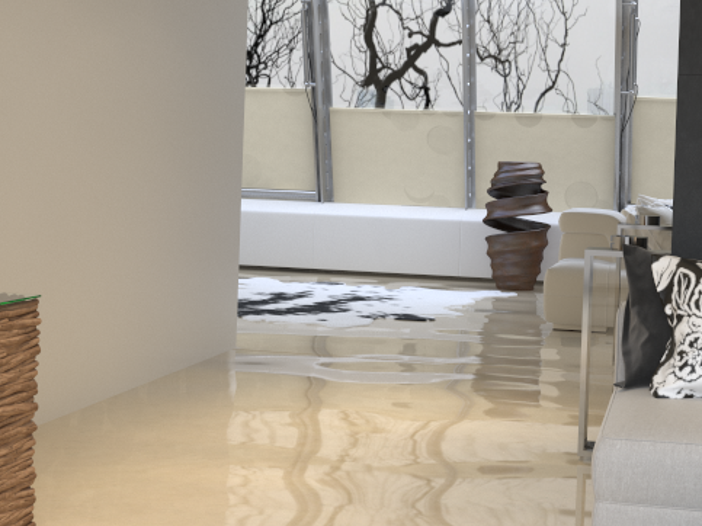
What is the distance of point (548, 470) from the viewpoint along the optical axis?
5161mm

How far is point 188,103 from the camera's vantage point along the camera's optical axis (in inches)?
282

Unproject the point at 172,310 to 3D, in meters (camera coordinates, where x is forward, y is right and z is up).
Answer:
(7.15, -0.97, -0.25)

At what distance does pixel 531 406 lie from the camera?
6492mm

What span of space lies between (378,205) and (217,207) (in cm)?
586

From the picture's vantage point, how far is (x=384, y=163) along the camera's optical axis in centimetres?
1352

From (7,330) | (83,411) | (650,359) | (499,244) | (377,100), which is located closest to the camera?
(7,330)

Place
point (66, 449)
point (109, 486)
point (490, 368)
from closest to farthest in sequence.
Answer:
point (109, 486) → point (66, 449) → point (490, 368)

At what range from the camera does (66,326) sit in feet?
19.6

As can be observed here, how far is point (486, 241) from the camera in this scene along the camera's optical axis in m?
12.9

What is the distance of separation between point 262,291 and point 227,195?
364 centimetres

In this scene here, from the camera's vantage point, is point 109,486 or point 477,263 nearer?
point 109,486

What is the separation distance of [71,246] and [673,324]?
285 centimetres

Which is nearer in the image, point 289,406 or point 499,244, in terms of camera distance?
point 289,406

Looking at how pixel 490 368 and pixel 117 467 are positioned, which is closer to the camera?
pixel 117 467

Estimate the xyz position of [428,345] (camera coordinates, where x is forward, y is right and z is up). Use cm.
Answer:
(852, 51, -54)

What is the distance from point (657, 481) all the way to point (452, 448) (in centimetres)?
180

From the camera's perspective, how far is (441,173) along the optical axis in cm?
1340

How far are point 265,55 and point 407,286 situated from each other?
308 cm

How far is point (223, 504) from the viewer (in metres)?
4.56

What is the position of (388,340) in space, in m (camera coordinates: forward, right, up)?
(8.68, 0.26, -0.52)

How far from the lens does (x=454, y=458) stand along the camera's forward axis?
17.5ft

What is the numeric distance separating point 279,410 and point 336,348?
2.07 m
